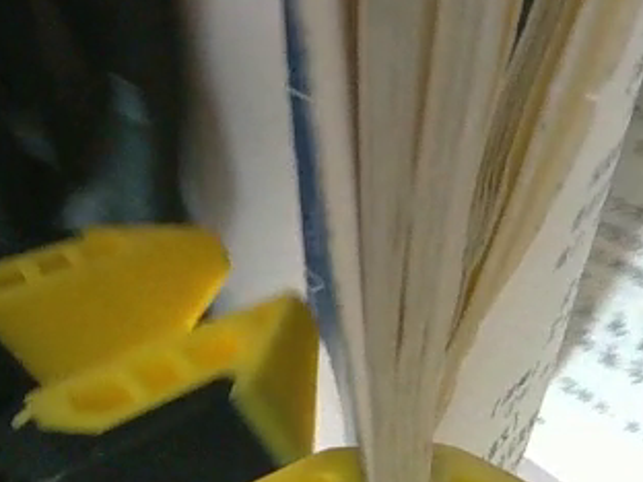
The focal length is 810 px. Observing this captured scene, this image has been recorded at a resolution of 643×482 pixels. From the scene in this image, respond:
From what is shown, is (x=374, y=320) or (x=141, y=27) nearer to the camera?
(x=374, y=320)

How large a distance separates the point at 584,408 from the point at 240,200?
0.427ft

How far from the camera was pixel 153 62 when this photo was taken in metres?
0.257

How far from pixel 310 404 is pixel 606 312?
77 mm

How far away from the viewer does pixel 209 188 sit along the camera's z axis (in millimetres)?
283

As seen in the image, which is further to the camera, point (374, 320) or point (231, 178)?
point (231, 178)

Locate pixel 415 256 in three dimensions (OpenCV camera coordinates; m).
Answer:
(0.008, 0.001, 0.071)

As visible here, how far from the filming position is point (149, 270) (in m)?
0.208

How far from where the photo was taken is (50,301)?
195 mm

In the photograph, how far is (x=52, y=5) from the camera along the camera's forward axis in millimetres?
254

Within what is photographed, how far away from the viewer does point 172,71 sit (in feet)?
0.862

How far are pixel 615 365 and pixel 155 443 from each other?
0.378ft

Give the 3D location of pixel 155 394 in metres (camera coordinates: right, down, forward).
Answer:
(-0.030, 0.028, 0.150)

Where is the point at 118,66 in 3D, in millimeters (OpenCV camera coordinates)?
(-64, -55, 258)

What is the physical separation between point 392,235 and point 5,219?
0.782 ft

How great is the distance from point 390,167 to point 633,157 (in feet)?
0.409

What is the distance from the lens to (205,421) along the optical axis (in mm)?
144

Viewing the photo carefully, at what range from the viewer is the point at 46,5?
0.254 m

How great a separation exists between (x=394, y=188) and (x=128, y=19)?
209 mm

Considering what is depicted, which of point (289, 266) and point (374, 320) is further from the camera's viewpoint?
point (289, 266)

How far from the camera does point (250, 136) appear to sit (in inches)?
10.23
